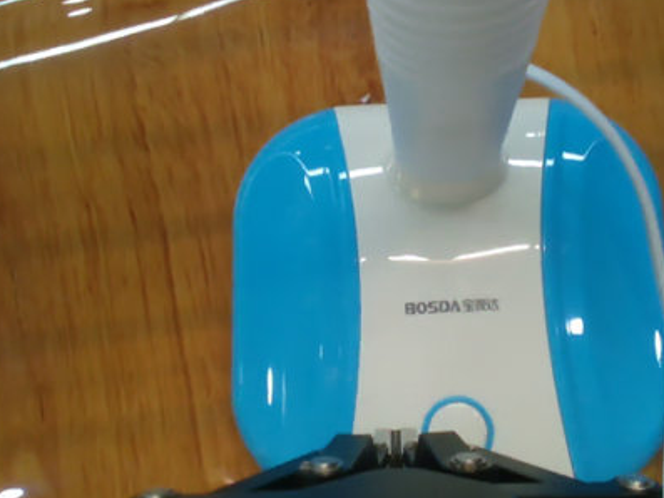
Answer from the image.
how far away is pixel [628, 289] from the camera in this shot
about 0.272 m

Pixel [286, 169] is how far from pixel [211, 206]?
about 0.047 m

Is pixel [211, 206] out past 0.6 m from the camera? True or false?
false

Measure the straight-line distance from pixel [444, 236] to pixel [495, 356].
about 0.048 m

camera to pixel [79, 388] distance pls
about 0.319 m

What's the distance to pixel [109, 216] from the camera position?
about 0.328 m

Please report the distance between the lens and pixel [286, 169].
about 0.292 m

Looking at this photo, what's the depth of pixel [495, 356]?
about 0.269 m

